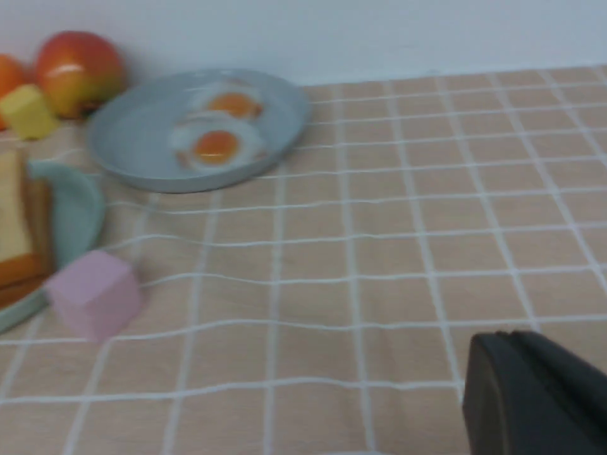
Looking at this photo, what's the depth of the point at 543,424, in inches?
Looking through the camera, the point at 543,424 is about 3 in away.
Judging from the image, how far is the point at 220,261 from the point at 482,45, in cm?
A straight line from the point at 220,261 to the point at 482,45 would be 34 cm long.
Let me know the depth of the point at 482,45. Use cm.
The point at 482,45 lies at roughly 55 cm from the camera.
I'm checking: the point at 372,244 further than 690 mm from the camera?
No
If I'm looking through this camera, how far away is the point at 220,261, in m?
The distance between the lens and the point at 220,261 is 0.37 m.
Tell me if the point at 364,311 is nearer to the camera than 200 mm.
No
